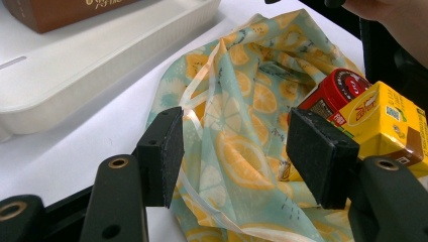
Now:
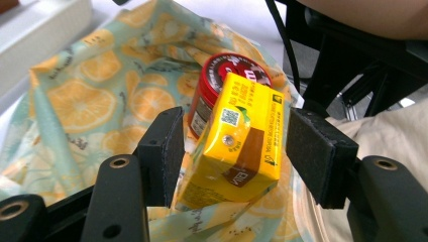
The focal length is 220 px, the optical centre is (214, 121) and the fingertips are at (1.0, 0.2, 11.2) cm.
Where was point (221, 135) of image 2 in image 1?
[390, 123]
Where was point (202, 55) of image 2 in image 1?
[312, 68]
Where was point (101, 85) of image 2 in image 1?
[238, 67]
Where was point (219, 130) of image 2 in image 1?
[387, 119]
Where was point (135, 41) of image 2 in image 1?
[264, 41]
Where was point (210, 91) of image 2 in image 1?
[339, 95]
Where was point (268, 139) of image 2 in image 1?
[422, 139]
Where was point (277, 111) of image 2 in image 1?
[423, 121]
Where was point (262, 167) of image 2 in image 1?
[424, 159]
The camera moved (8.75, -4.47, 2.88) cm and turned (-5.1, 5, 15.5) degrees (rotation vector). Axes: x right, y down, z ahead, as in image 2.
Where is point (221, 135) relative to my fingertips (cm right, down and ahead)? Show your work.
Match in image 1: (390, 123)
Lens distortion: small
Without the rotation = (390, 123) rotated by (5.1, -5, -15.5) degrees = (355, 62)
Shift in x = 355 - 221 = 134 px
Pixels from centre = 355 - 214 = 141 px
Depth = (focal length * move right - pixels from centre * move ahead) / shift = (220 * 8.75 - 141 * 2.88) / 134 = (1925 - 406.08) / 134 = 1518.92 / 134 = 11.3 cm
Right of the camera = (x - centre x) * depth / focal length = (221 - 214) * 11.3 / 220 = 0.4 cm
Down from the camera = (y - centre y) * depth / focal length = (135 - 121) * 11.3 / 220 = 0.7 cm
From the fingertips = (right, down, depth) - fingertips = (0.4, 0.7, 11.3) - (1.0, 0.2, 11.2) = (-0.6, 0.5, 0.1) cm
Between the fingers? yes
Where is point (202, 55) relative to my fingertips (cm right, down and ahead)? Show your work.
Match in image 1: (312, 68)
Lens distortion: small
Without the rotation = (312, 68) rotated by (5.1, -5, -15.5) degrees = (273, 27)
Shift in x = 273 - 202 = 71 px
Pixels from centre = 273 - 214 = 59 px
Depth = (focal length * move right - pixels from centre * move ahead) / shift = (220 * 8.75 - 59 * 2.88) / 71 = (1925 - 169.92) / 71 = 1755.08 / 71 = 24.7 cm
Right of the camera = (x - centre x) * depth / focal length = (202 - 214) * 24.7 / 220 = -1.3 cm
Down from the camera = (y - centre y) * depth / focal length = (55 - 121) * 24.7 / 220 = -7.4 cm
From the fingertips = (right, down, depth) - fingertips = (-1.3, -7.4, 24.7) - (1.0, 0.2, 11.2) = (-2.3, -7.6, 13.5) cm
Between the fingers? no
